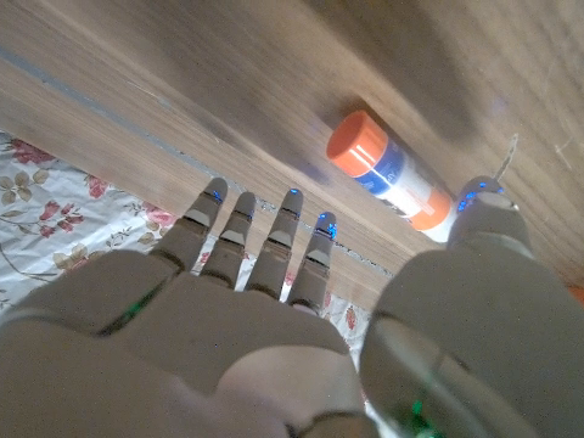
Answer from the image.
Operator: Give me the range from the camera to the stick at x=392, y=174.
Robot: 14.0 centimeters
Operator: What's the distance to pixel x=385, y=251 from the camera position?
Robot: 29.6 centimeters
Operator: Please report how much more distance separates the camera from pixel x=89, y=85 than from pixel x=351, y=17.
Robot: 9.7 centimeters
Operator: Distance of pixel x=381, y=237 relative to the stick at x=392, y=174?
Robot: 13.9 centimeters
